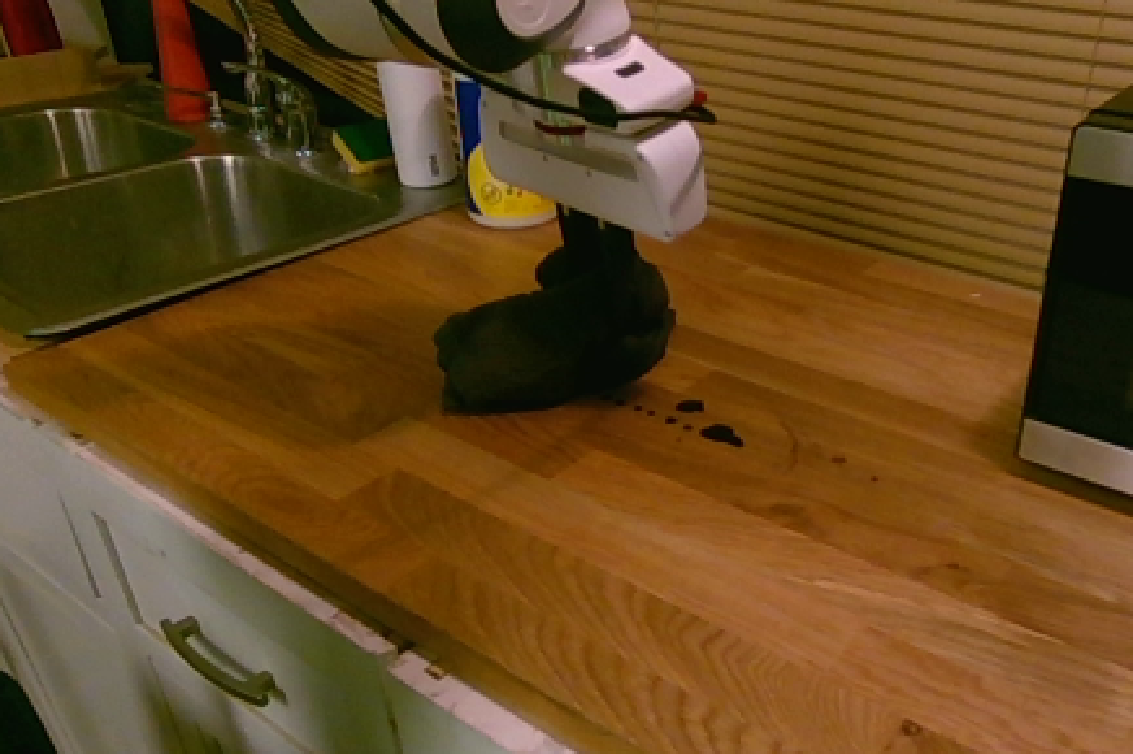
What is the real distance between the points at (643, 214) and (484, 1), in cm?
18.4
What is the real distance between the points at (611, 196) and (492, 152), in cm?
12.8
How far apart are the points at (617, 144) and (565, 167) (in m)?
0.077
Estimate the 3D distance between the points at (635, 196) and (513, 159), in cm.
12.8
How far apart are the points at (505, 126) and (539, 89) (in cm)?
9.9
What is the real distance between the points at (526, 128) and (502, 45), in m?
0.171
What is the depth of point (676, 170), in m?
0.658
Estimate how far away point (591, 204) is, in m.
0.720
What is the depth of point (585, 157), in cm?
70.2
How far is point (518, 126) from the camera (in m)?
0.736
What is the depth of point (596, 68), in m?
0.645
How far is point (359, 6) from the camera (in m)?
0.567
